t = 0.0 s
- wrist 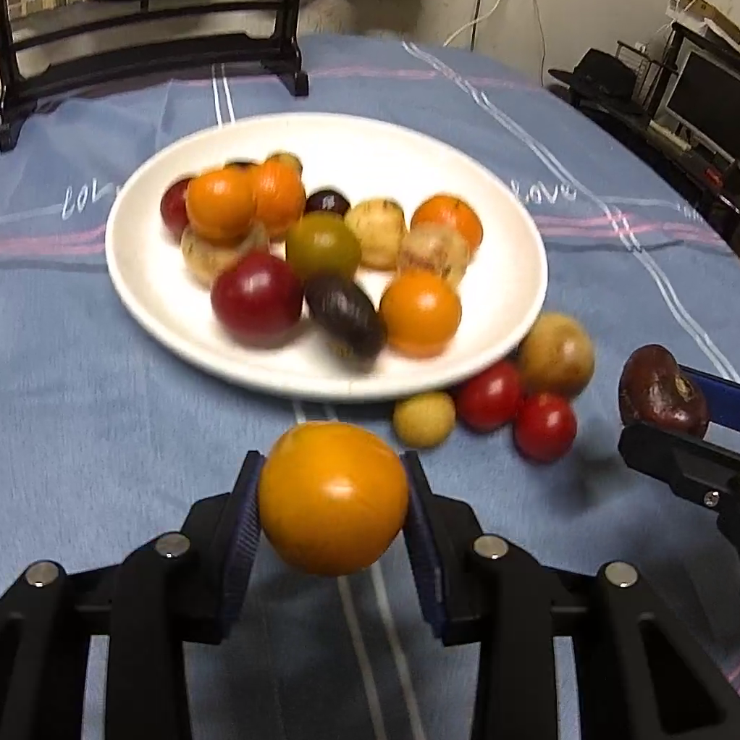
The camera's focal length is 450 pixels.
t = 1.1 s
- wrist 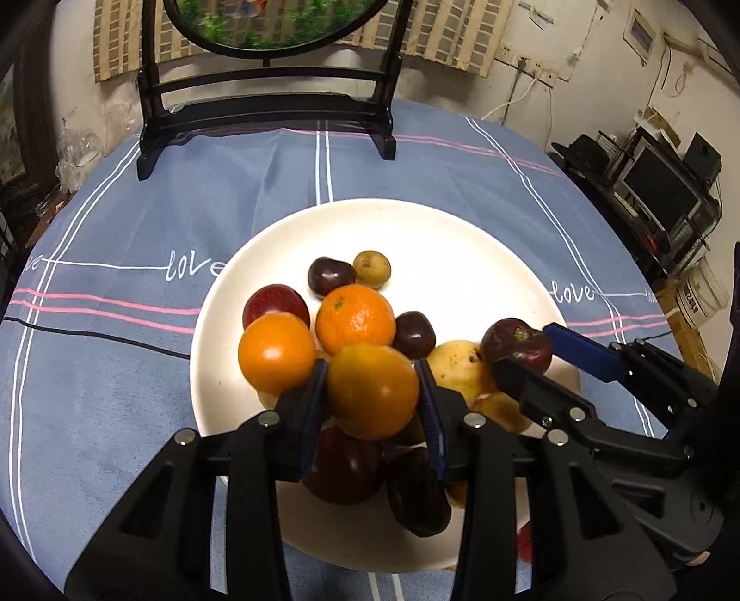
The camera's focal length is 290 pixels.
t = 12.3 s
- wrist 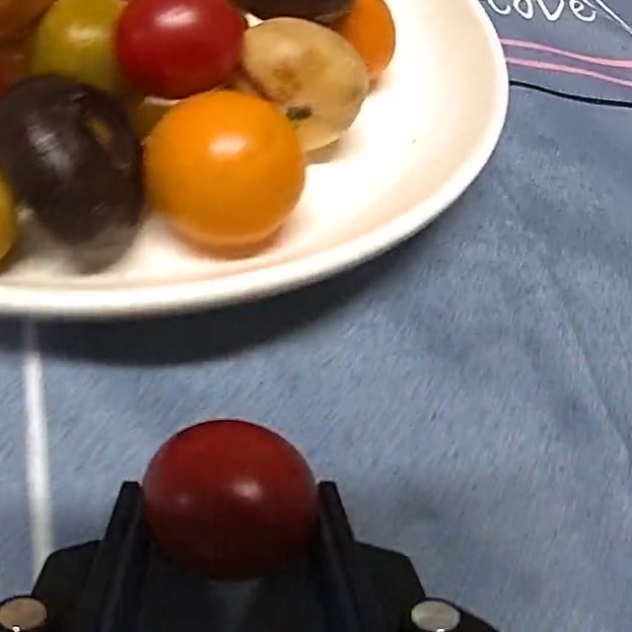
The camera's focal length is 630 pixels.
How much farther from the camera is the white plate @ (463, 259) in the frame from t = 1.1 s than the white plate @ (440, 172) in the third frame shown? 79 mm
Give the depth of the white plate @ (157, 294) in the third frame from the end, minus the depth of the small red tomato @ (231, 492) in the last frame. 112 mm
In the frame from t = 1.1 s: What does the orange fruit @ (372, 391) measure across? 33 mm
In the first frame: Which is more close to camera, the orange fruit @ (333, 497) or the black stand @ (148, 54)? The orange fruit
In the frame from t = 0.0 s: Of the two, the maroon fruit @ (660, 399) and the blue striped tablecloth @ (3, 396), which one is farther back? The blue striped tablecloth
